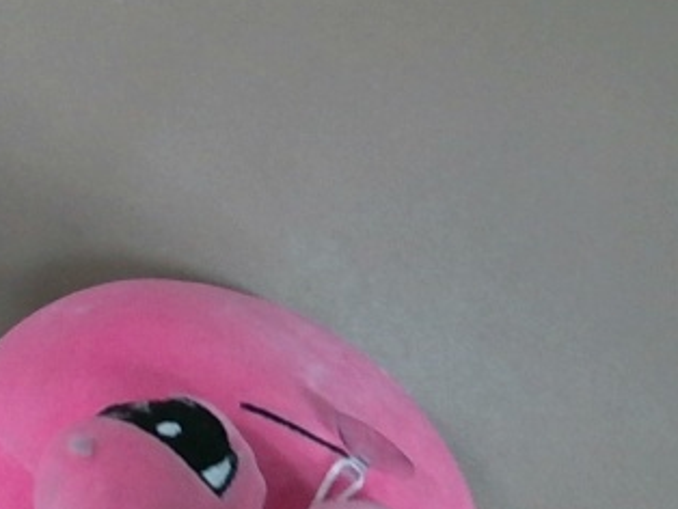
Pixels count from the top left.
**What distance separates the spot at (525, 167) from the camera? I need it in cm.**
35.5 cm

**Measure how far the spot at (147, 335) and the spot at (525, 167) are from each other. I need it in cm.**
18.6 cm

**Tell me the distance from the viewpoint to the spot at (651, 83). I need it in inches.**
14.2 in

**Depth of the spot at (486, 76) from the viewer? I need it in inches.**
14.0 in

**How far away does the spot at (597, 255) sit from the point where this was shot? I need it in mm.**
357 mm

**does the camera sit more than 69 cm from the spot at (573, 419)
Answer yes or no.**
no

